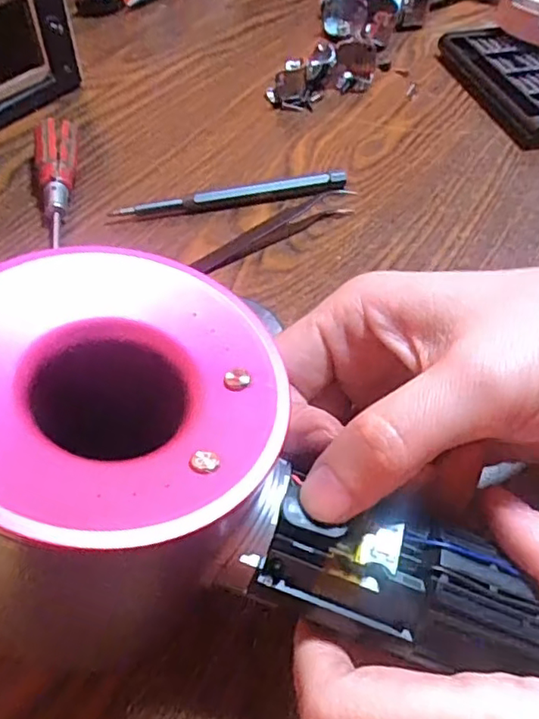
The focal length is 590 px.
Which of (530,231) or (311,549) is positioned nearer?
(311,549)

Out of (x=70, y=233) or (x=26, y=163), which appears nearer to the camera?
(x=70, y=233)

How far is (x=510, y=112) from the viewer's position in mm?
400

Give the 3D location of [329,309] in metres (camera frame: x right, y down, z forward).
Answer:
(0.017, -0.014, 0.166)

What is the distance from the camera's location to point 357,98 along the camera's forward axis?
0.433m

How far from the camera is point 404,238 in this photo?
12.73 inches

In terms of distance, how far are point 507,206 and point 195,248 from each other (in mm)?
180

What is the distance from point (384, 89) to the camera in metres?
0.439

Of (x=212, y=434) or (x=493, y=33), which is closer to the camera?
(x=212, y=434)

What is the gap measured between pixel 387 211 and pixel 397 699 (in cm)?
26.7

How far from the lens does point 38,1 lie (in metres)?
0.390

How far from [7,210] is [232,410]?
0.893ft

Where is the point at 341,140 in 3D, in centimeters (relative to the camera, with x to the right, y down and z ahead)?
(4.9, -14.7, 39.5)

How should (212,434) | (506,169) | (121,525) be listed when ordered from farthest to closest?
(506,169)
(212,434)
(121,525)

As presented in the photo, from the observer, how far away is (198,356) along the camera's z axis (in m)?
0.143

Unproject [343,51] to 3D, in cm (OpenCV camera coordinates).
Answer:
(5.6, -23.5, 44.4)

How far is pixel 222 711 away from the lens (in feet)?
0.574

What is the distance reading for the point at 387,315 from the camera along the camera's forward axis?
6.26 inches

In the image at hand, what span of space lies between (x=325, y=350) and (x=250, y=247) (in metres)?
0.164

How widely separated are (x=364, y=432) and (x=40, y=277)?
84mm

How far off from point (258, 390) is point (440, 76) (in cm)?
41.3

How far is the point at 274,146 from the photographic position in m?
0.390

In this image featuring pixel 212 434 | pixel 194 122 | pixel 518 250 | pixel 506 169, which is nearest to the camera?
pixel 212 434
